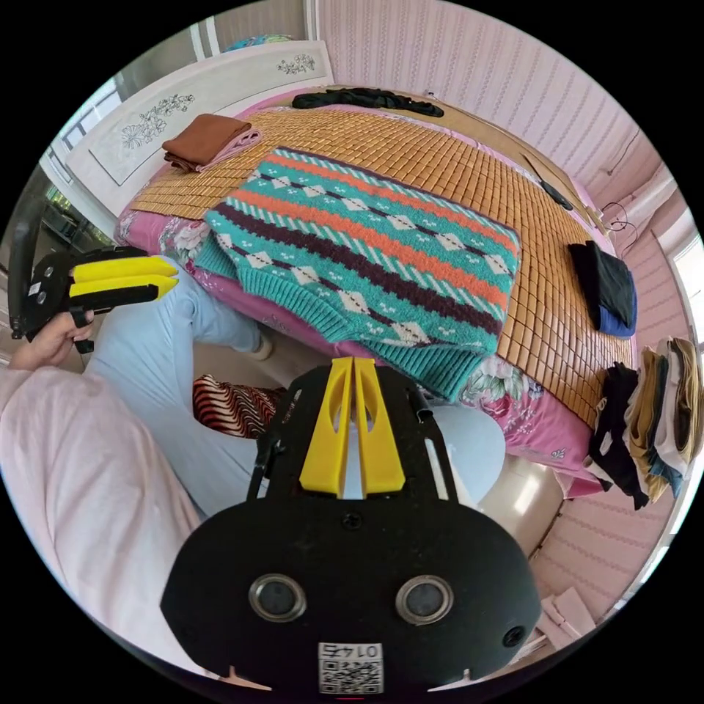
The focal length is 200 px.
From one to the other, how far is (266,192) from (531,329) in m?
0.597

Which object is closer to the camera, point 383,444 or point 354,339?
point 383,444

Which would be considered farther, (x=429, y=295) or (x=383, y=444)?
(x=429, y=295)

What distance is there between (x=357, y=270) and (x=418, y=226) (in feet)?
0.437

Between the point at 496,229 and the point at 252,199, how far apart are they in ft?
1.525

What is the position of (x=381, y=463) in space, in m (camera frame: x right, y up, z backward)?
(0.010, -0.035, -0.064)

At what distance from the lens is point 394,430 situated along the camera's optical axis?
75 mm

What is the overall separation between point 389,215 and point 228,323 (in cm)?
47.3

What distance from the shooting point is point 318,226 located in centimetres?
30.2

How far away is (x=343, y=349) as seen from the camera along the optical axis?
12.91 inches

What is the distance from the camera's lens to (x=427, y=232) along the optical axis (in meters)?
0.288

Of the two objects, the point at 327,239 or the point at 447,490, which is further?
the point at 327,239

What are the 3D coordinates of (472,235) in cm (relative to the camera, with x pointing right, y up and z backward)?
(20.1, 21.0, -27.6)

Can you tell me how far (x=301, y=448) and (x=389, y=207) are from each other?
38.8 cm

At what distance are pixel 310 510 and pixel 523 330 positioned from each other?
1.487ft

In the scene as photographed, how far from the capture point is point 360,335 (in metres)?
0.297

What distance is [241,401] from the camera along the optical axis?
1.282 ft

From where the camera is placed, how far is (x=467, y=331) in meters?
0.256

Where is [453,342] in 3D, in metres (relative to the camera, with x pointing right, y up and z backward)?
(0.135, 0.024, -0.258)

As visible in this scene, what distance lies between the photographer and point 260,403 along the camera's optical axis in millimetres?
470

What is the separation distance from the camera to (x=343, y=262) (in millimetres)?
297
